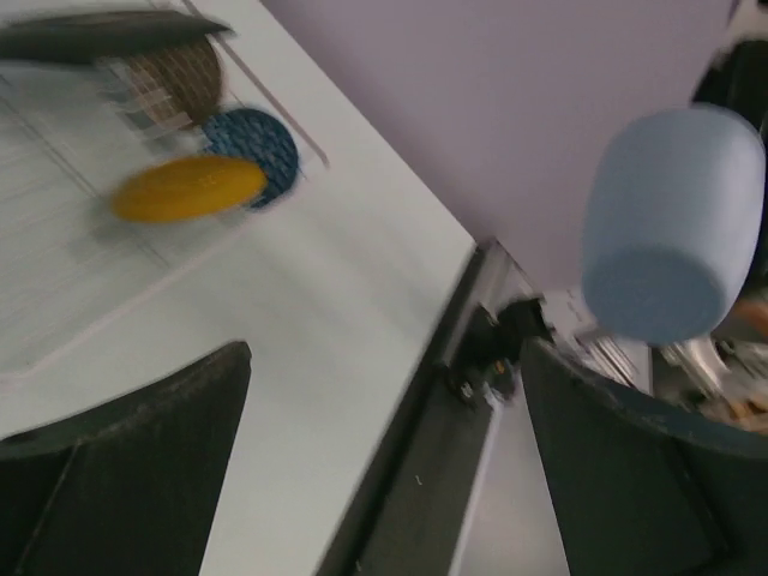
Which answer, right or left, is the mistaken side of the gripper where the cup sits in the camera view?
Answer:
Left
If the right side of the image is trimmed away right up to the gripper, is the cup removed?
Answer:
Yes
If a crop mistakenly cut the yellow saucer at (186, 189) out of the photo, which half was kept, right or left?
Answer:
Right
